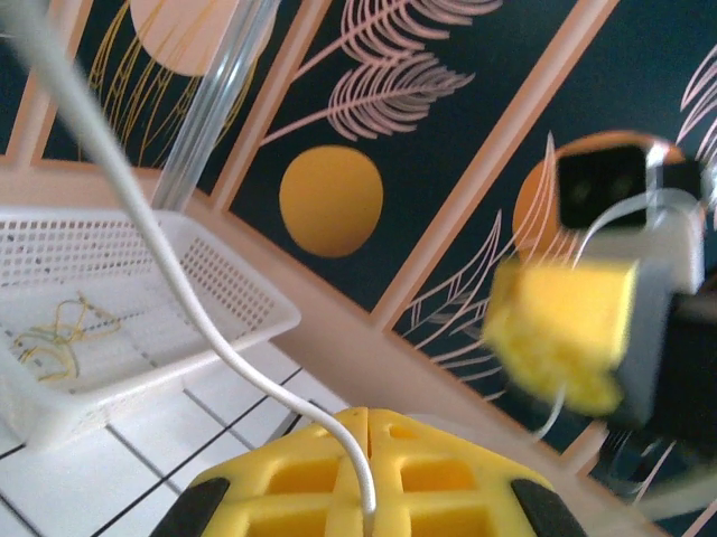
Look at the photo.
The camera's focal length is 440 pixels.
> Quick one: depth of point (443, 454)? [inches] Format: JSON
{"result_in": 2.8}
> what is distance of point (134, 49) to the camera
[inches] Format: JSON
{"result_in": 22.6}
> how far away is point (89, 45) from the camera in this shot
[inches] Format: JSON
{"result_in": 20.6}
